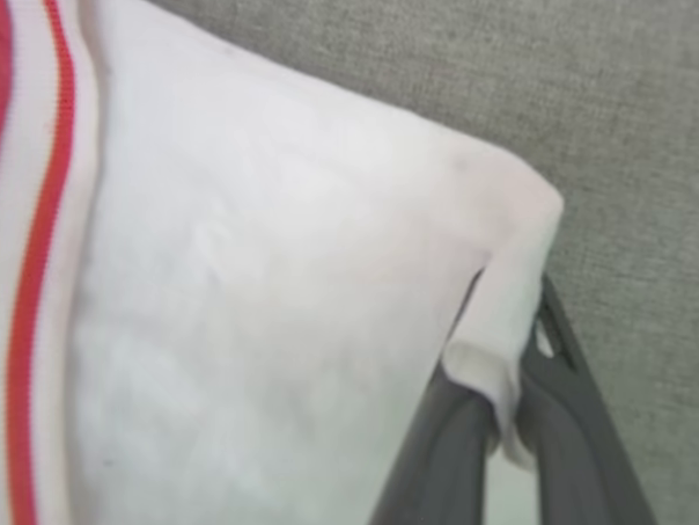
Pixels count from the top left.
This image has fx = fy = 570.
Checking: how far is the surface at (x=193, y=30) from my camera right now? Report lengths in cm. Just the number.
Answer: 12.5
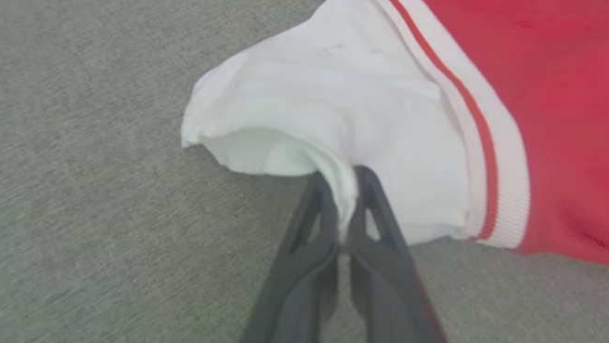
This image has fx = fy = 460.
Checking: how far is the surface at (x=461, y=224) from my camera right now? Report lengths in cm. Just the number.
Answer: 16.0
